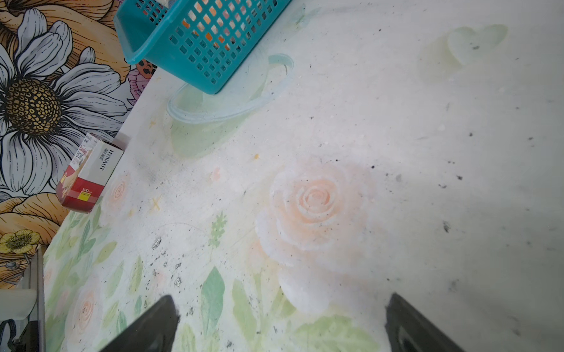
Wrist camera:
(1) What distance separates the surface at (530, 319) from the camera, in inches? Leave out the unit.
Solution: 3.9
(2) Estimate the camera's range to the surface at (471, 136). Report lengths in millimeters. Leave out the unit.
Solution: 139
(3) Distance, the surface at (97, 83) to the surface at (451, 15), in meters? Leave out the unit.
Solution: 0.648
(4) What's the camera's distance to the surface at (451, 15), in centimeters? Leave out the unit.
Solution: 17.8
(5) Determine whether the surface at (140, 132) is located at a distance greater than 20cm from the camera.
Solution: Yes.
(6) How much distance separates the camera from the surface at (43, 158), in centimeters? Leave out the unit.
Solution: 46.9
